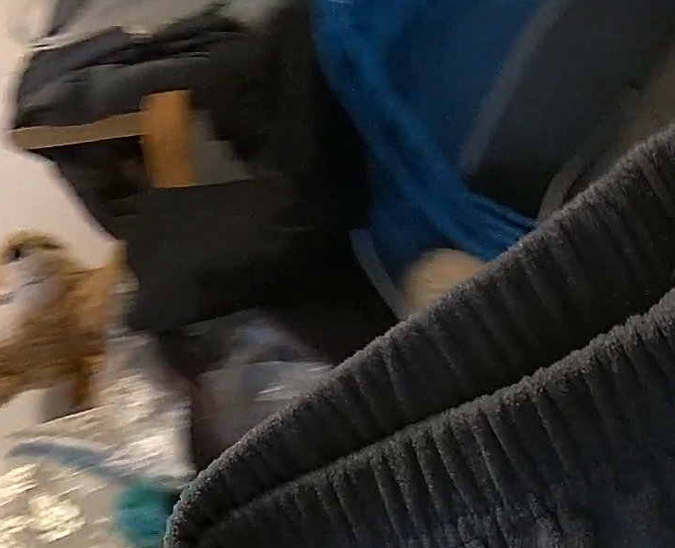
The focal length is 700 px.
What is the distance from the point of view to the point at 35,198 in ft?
3.13

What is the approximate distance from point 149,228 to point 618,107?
12.65 inches

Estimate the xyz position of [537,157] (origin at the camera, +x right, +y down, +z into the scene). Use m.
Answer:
(0.108, -0.065, 0.363)

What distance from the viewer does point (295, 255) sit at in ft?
1.27

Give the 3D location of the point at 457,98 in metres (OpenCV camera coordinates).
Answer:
(0.064, -0.091, 0.349)

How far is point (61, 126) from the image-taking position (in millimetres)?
724

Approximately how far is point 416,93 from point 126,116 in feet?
1.47

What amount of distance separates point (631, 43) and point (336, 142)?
16.2 cm

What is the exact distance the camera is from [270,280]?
39.6 cm

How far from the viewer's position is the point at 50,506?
543 mm

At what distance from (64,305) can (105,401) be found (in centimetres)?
23.1

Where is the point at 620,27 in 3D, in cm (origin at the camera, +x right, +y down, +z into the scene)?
(13.4, -11.8, 29.0)

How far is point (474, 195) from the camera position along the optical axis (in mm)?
364

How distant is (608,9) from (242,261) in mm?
239

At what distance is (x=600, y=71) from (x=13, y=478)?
0.56 m

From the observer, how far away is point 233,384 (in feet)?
1.37

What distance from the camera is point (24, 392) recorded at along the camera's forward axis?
68.6cm

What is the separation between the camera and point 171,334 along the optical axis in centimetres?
44.3
